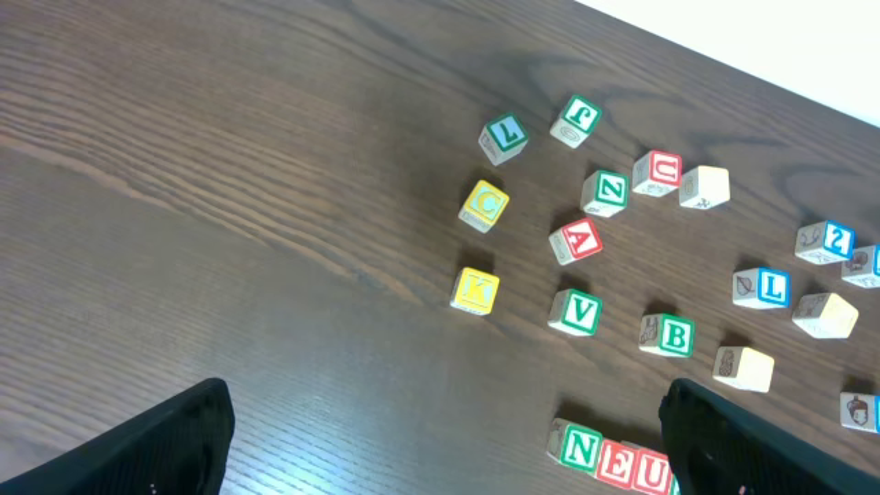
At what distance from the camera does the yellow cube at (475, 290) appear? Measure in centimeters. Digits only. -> 35
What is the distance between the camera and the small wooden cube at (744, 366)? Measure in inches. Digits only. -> 14
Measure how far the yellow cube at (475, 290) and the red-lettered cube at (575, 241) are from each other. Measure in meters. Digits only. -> 0.10
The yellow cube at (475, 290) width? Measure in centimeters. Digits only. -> 3
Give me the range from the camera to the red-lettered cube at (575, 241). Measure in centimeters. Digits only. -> 37
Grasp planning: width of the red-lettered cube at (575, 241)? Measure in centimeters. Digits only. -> 4
